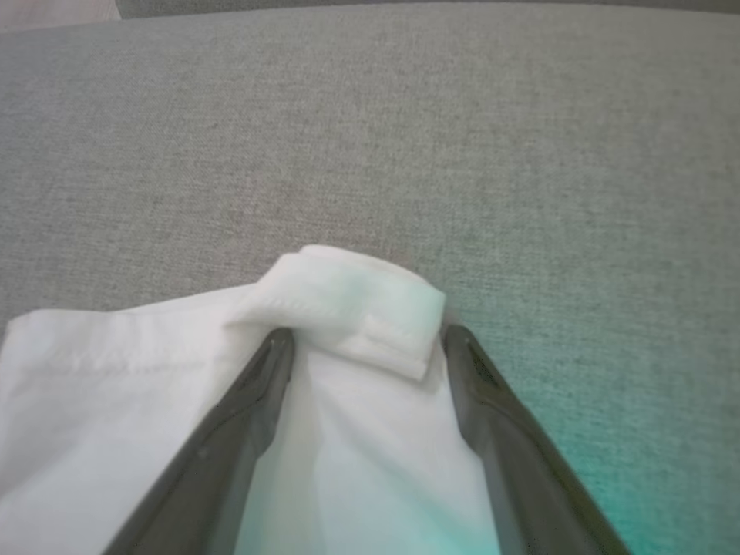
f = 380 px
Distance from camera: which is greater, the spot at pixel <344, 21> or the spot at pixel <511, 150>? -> The spot at pixel <344, 21>
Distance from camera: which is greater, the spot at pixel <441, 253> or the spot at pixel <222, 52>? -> The spot at pixel <222, 52>
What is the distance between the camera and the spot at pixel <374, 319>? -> Around 10.2 cm
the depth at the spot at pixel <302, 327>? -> Around 10.2 cm
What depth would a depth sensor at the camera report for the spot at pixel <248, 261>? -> Around 12.1 cm
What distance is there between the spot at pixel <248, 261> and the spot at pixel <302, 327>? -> Around 3.4 cm
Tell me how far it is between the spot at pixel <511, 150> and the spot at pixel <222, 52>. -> Around 12.1 cm
